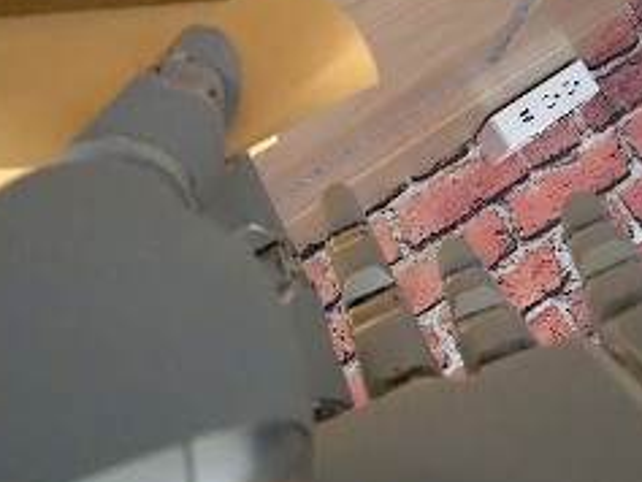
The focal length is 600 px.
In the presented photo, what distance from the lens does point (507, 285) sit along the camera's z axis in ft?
2.541

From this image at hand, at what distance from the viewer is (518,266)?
0.779m

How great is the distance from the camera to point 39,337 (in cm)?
5.2

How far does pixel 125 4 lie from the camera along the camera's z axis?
7.95 inches

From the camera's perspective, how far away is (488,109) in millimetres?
698

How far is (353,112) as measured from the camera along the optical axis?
1.397 ft

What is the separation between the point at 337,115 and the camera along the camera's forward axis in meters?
0.413

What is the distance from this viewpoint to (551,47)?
24.00 inches
